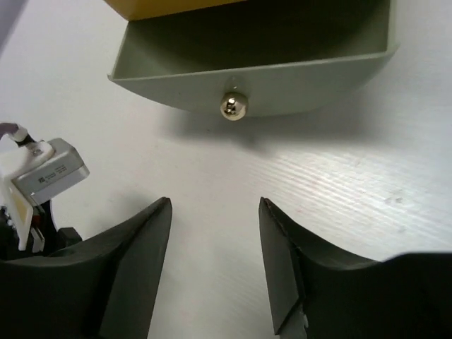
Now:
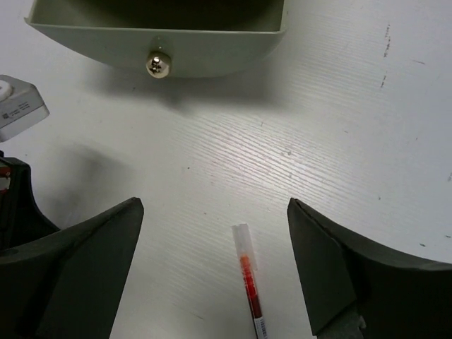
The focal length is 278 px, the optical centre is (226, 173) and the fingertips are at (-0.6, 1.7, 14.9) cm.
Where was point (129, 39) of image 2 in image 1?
[203, 82]
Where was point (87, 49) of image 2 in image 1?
[163, 97]
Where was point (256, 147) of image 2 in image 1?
[351, 194]
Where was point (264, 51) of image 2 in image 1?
[363, 78]
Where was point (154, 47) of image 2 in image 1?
[228, 88]
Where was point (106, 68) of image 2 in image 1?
[182, 113]
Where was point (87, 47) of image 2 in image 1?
[162, 95]
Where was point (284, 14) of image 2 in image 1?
[391, 31]
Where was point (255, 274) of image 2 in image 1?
out of view
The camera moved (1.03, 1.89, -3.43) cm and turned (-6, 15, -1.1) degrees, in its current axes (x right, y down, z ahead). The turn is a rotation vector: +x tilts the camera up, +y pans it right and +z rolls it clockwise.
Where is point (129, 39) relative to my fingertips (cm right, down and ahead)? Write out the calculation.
In image 1: (203, 82)
Lens distortion: small
With the camera's turn undone = (203, 82) rotated by (6, -15, 1.1) degrees = (126, 41)
Parallax in x = 126 − 129 = -3 px, too small to triangulate
Depth by eye ≈ 22.2 cm
Right of the camera ≈ -7.8 cm
Down from the camera ≈ -10.9 cm
From the fingertips = (right, down, depth) − fingertips = (-7.8, -10.9, 22.2) − (-0.6, 1.7, 14.9) = (-7.2, -12.6, 7.3) cm
Between the fingers? no
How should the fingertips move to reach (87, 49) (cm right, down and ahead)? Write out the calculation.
In image 1: (163, 97)
Lens distortion: small, but the shift is too small to rely on once the turn is undone
Depth by eye ≈ 24.9 cm
Right of the camera ≈ -12.6 cm
Down from the camera ≈ -11.3 cm
From the fingertips = (right, down, depth) − fingertips = (-12.6, -11.3, 24.9) − (-0.6, 1.7, 14.9) = (-12.0, -13.0, 10.0) cm
Between the fingers? no
